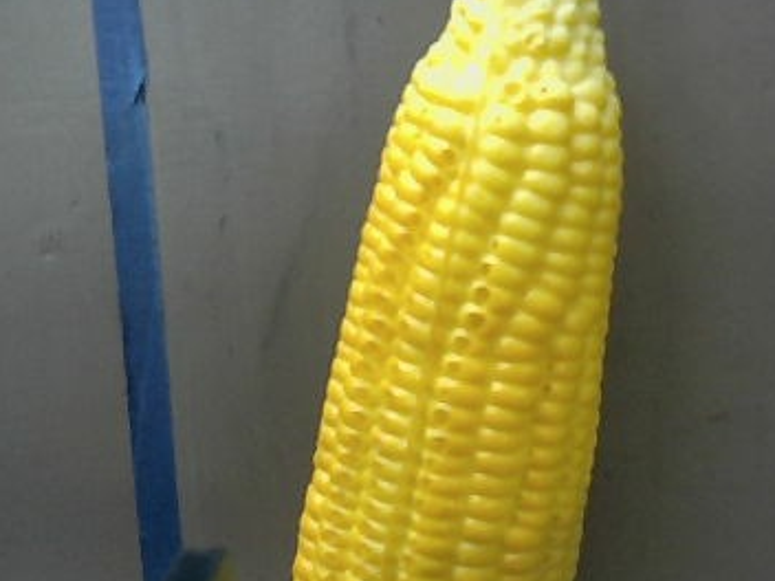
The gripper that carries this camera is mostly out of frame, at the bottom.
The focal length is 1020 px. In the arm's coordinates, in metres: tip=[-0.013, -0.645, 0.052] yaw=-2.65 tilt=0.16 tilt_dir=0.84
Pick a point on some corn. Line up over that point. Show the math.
Corn: at (454, 454)
Spot straight below the gripper: (539, 548)
Gap right in the picture: about -0.013 m
Gap up in the picture: about 0.017 m
Picture right, in the arm's axes = (cos(yaw), sin(yaw)) = (cos(-2.65), sin(-2.65)) = (-0.882, -0.472)
Picture up, in the arm's axes = (-sin(yaw), cos(yaw)) = (0.472, -0.882)
Move = gap right * picture right + gap up * picture up = -0.013 * (-0.882, -0.472) + 0.017 * (0.472, -0.882) = (0.019, -0.009) m
New position = tip + move = (-0.013, -0.645) + (0.019, -0.009) = (0.006, -0.654) m
Distance to move = sqrt(0.019^2 + (-0.009)^2) = 0.021 m
Lined up already (within 0.02 m)? 0.021 >= 0.02, so no
